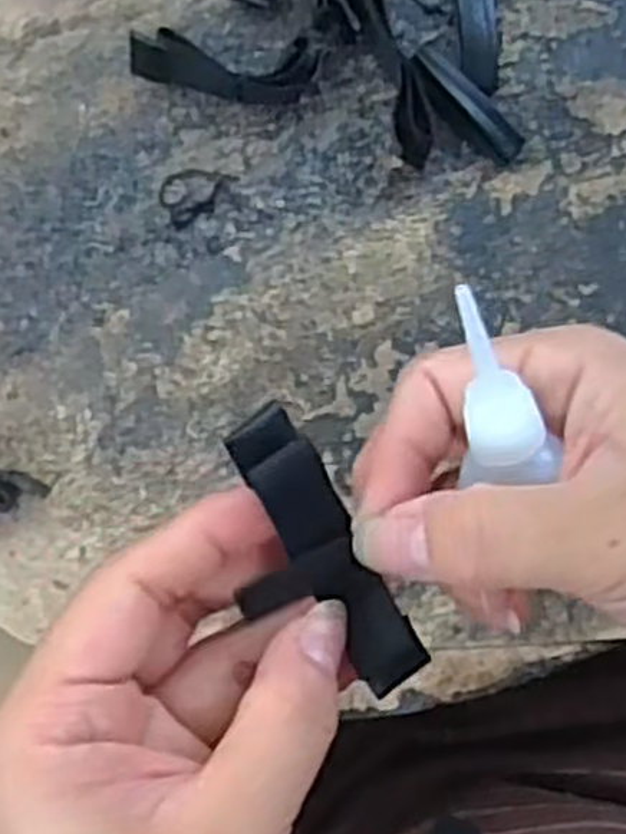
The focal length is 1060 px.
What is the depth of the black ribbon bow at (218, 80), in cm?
34.3
